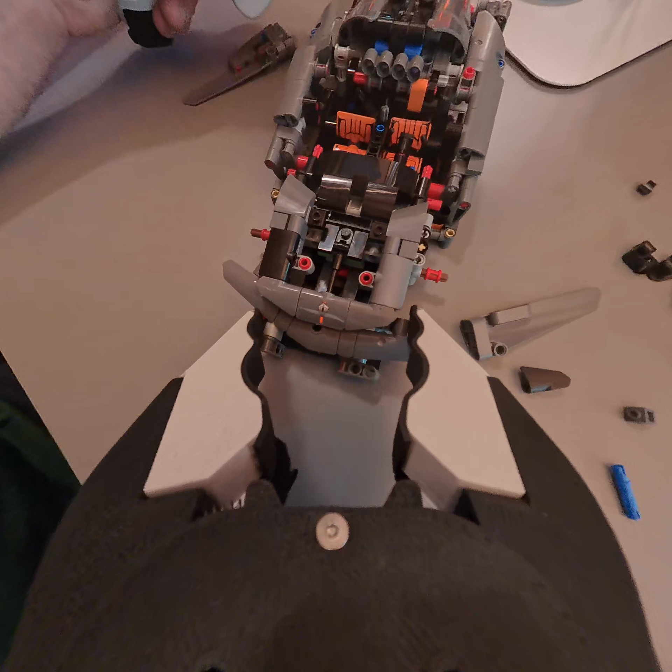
> What is the depth value of the spot at (228, 370)? Use centimeters.
9.0 cm
> Distance, the blue pin located at (625, 491) to the spot at (588, 107)? Use centimeters.
25.3 cm
> In this picture, how far from the camera is the dark wedge located at (543, 378)? Use centimeters.
15.1 cm
